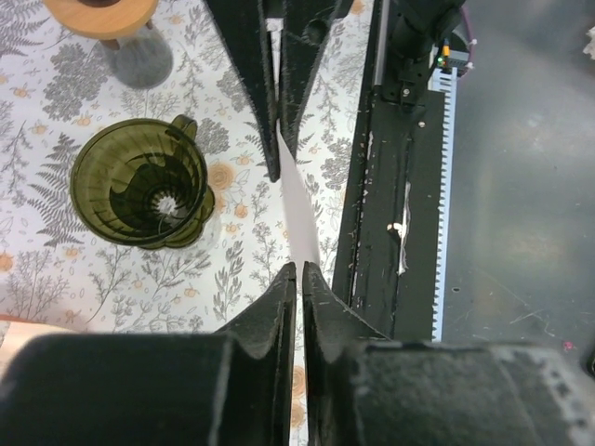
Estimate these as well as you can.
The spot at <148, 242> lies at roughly 28 cm from the camera.
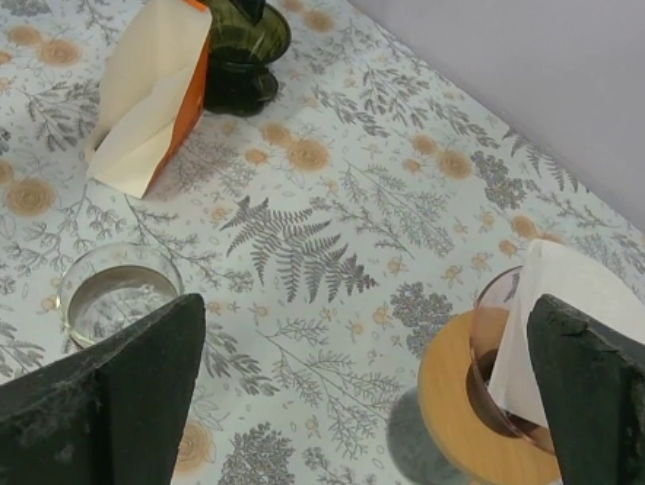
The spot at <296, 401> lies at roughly 48 cm from the camera.
